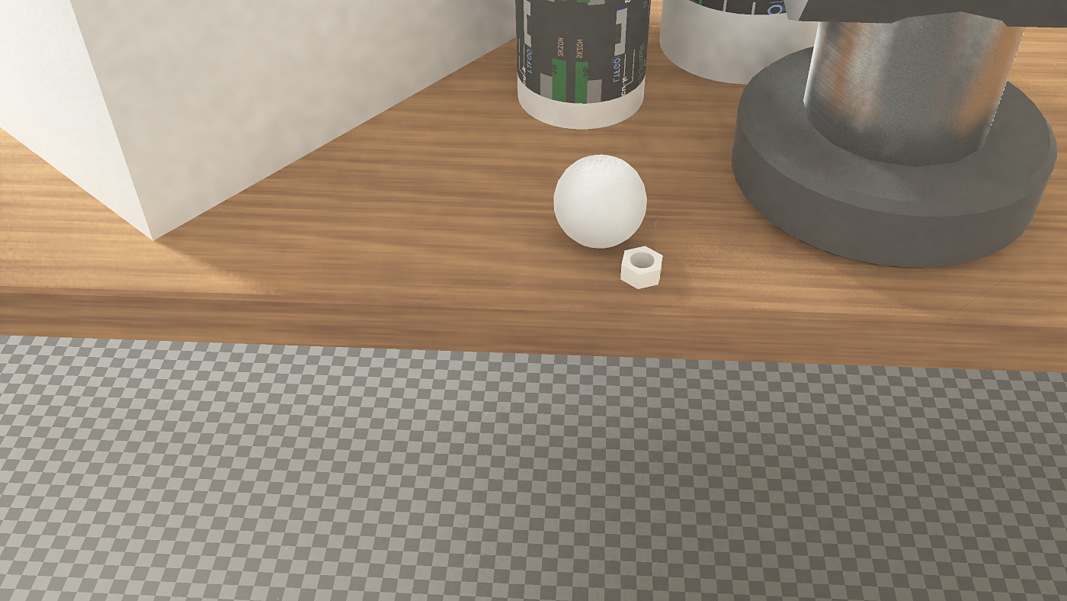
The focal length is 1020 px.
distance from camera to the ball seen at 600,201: 41.7 cm
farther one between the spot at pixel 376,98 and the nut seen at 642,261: the spot at pixel 376,98
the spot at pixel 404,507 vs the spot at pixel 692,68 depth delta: 66.5 cm
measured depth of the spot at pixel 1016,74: 54.6 cm
